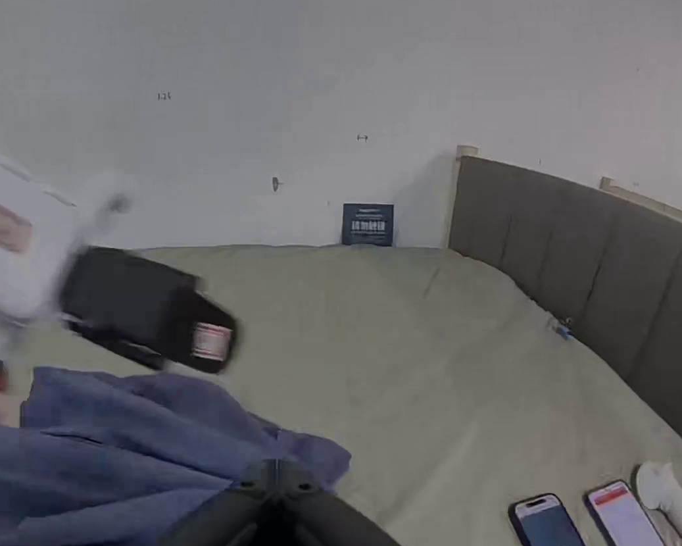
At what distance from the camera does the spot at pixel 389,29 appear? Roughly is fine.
~41 inches
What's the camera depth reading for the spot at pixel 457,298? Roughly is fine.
~32 inches
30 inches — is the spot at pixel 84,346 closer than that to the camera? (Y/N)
Y
